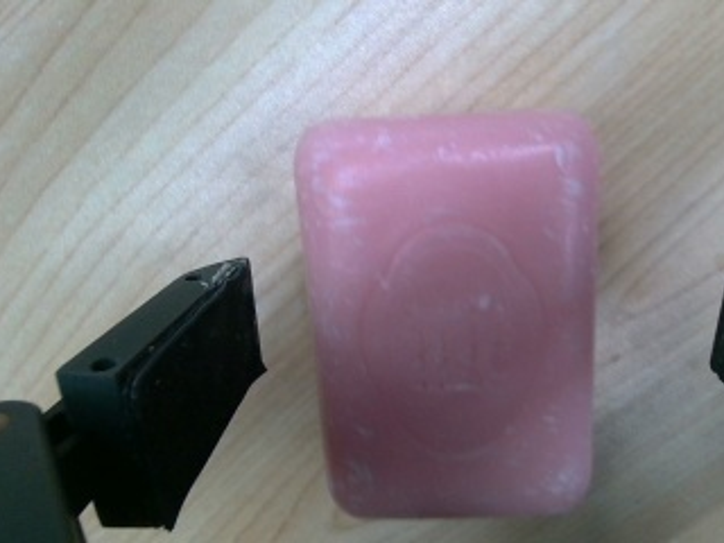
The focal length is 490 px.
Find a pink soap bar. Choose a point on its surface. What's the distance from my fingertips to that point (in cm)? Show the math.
Where the fingertips would meet: pixel (479, 299), depth ≈ 11.2 cm
Pink soap bar: pixel (446, 200), depth ≈ 8.1 cm
Forward = object depth − fingertip depth = 8.1 − 11.2 = -3.1 cm
Right of the fingertips ≈ -0.8 cm
Down from the fingertips ≈ -1.8 cm
Straight-line distance = √(forward² + right² + down²) = √((-3.1)² + (-0.8)² + (-1.8)²) = 3.7 cm
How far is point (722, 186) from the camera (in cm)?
10.8
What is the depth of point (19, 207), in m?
0.110
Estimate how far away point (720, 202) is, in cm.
10.9
